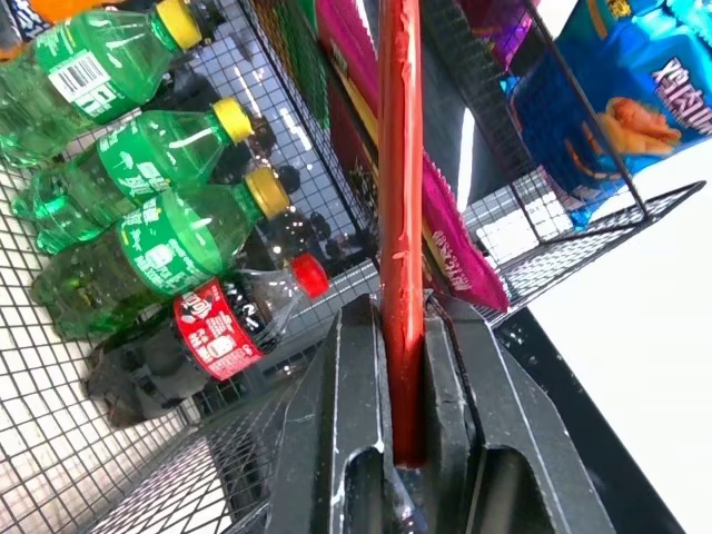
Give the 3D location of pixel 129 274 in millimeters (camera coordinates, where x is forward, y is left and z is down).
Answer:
(256, 130, 5)

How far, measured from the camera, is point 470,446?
6.0 centimetres

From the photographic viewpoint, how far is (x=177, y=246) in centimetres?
25.6

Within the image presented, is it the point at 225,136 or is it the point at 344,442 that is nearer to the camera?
the point at 344,442

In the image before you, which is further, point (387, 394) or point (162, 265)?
point (162, 265)

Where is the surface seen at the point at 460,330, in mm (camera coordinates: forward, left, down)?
(77, -19, 11)

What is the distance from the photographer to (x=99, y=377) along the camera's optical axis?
265 millimetres

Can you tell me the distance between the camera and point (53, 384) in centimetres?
24.3

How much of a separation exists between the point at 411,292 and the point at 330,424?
0.082 feet

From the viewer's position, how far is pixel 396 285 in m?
0.07

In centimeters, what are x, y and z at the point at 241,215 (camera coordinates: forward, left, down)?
(27.7, 6.9, -3.2)

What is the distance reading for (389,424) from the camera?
0.205 ft

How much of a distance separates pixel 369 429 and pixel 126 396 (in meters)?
0.25

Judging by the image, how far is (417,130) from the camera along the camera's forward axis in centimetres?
7.3

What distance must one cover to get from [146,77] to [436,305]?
27.6 cm

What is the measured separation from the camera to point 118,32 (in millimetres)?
267

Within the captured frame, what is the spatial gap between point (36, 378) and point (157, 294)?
75 millimetres

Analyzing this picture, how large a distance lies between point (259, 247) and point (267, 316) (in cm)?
5.0

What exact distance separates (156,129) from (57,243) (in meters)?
0.10

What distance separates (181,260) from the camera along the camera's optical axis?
0.26 meters

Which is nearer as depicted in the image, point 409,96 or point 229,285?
point 409,96
